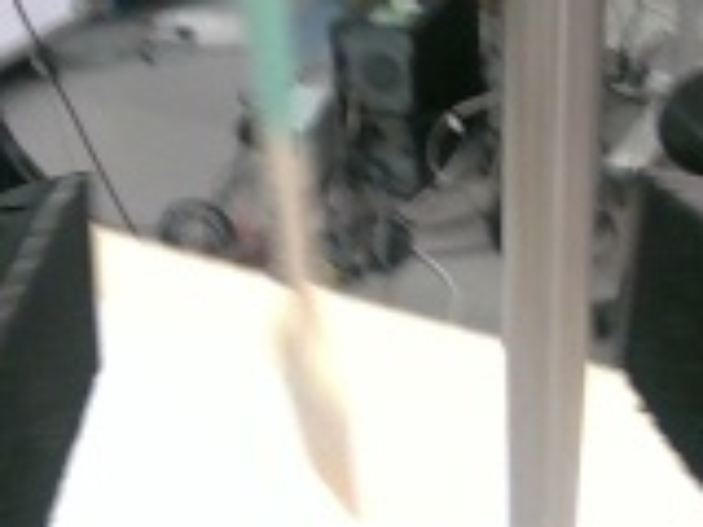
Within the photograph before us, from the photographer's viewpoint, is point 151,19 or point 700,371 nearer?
point 700,371

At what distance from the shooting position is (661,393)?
10.2cm

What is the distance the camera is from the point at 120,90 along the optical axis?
252.7 centimetres

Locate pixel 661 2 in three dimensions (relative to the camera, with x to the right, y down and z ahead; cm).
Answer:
(80.2, -68.5, 253.0)

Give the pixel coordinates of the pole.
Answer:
[555,230]

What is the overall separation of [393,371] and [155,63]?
2.283 m

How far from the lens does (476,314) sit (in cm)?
165.7

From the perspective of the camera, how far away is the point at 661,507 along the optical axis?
45.1cm

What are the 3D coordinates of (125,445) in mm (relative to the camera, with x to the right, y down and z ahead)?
(-119, 95, 500)

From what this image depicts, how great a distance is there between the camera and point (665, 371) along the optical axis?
0.100m

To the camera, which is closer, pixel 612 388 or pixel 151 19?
pixel 612 388

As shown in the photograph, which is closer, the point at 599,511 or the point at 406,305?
the point at 599,511

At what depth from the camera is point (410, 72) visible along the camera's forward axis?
177.9 centimetres

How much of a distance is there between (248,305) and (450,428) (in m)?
0.158

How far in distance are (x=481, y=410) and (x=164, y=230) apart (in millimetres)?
1477

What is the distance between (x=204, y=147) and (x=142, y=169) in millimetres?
159

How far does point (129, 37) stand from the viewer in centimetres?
283.8

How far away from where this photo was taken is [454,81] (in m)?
1.962
